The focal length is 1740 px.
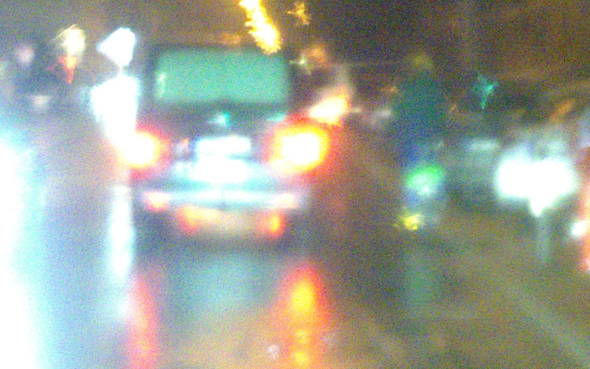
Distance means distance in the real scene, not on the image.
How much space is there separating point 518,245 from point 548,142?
298cm

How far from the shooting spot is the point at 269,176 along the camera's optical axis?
16.5m

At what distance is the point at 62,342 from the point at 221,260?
24.1 feet

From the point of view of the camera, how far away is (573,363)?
893cm

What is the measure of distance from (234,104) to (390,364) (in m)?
8.03

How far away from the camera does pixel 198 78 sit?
54.4 ft

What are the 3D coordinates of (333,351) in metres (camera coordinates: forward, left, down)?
(9.10, -0.20, 0.86)

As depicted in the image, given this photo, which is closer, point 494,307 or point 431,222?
point 494,307

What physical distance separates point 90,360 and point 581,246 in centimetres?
621

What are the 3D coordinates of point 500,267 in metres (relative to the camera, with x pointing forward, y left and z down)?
(13.37, -1.58, 0.63)

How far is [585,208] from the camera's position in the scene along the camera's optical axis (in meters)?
13.1

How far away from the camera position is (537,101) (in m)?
16.5

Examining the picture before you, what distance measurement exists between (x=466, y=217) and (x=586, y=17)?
106 ft

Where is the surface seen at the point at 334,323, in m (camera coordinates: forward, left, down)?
(10.13, -0.23, 0.80)

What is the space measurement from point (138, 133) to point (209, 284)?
62.2 inches

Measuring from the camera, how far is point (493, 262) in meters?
13.7

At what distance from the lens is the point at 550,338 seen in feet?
31.2

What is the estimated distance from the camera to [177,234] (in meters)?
16.5

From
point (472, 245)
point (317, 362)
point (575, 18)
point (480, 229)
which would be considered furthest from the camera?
point (575, 18)

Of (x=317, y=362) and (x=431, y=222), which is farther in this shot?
(x=431, y=222)

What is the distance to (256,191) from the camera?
16.5 m

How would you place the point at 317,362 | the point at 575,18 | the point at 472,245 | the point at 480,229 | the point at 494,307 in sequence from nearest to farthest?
the point at 317,362 < the point at 494,307 < the point at 472,245 < the point at 480,229 < the point at 575,18

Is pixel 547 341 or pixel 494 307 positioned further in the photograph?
pixel 494 307
